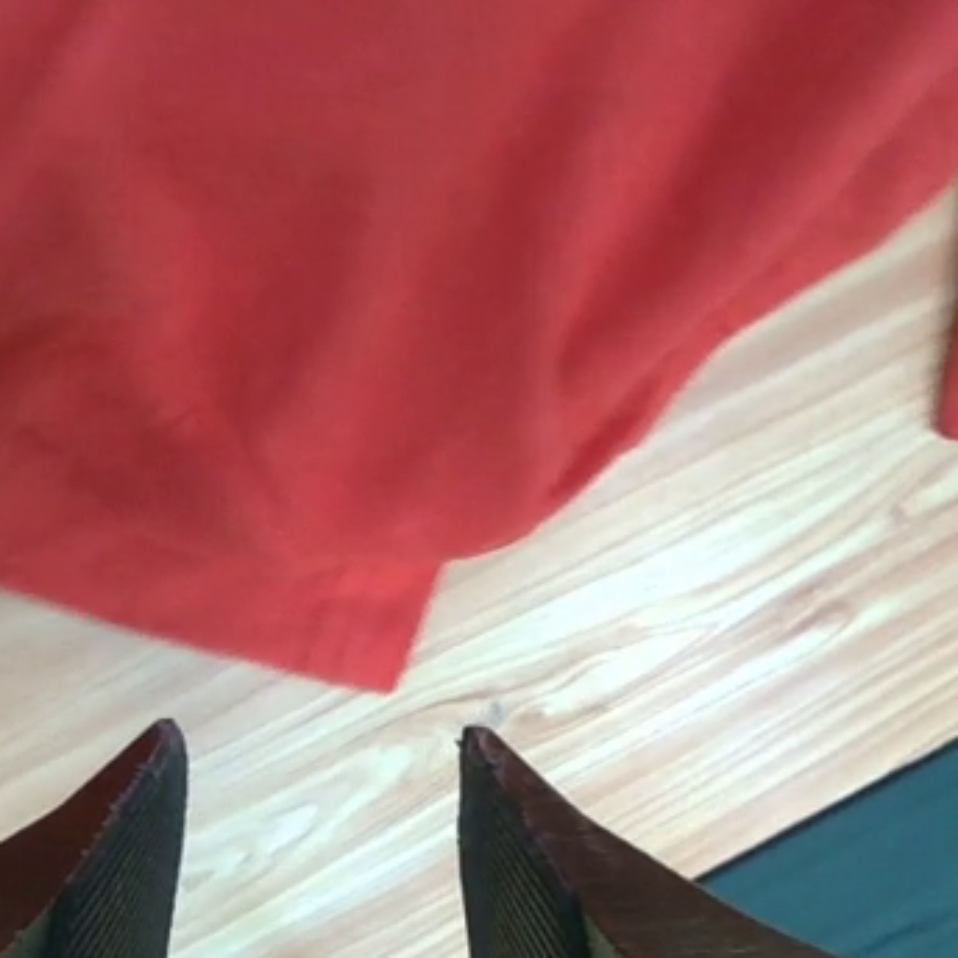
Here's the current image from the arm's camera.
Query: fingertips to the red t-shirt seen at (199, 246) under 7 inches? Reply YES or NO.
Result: YES
